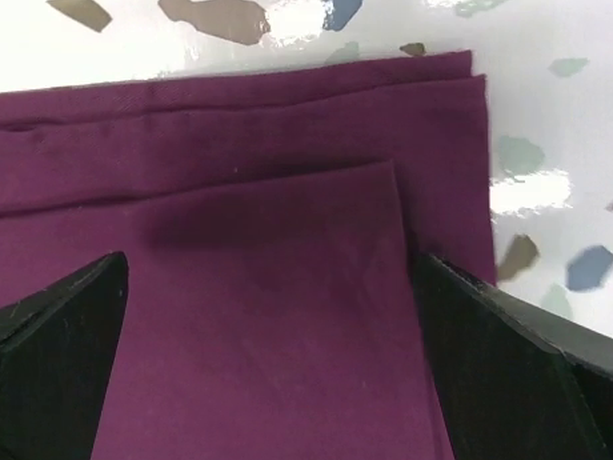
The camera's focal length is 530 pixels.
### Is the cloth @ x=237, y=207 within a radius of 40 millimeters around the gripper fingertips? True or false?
True.

